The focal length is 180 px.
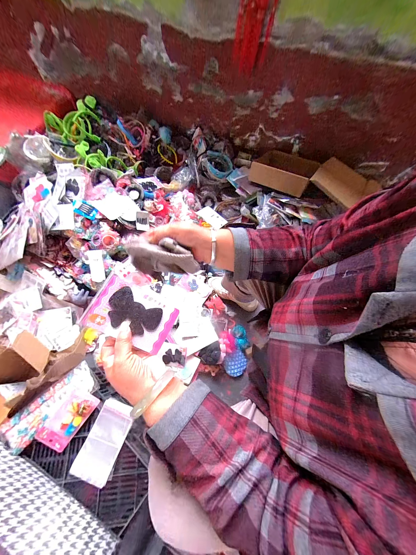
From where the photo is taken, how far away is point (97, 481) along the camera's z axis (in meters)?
0.450

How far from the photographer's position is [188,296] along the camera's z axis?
755 millimetres

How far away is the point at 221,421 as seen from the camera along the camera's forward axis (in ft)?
0.815

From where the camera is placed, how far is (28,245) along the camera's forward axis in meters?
0.759

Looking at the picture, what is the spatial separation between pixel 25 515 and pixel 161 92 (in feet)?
5.602

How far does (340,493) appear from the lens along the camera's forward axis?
0.143 metres

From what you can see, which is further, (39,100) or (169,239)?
(39,100)

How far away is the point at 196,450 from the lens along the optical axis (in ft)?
0.717

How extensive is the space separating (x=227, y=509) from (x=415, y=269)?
30.1 centimetres

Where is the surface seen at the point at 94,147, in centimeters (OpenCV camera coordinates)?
(-59.9, -68.2, 96.0)

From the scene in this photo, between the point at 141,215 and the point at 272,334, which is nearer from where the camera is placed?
the point at 272,334

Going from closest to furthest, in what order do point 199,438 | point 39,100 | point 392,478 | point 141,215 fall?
point 392,478, point 199,438, point 141,215, point 39,100

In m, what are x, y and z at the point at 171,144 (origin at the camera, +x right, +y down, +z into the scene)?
(-0.223, -0.807, 1.109)

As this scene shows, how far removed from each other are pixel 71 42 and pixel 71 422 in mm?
1839

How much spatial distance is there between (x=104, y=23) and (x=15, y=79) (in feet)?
2.413

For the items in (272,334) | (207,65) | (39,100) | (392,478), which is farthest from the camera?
(39,100)

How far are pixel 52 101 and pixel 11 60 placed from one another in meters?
0.218

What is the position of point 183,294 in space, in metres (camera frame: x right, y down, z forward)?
(-0.100, 0.072, 0.753)

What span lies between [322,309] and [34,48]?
1.969 metres

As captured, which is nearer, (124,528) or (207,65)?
(124,528)

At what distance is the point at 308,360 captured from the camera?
8.81 inches

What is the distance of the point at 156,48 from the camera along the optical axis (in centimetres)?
91.9

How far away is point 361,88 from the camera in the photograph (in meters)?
0.792
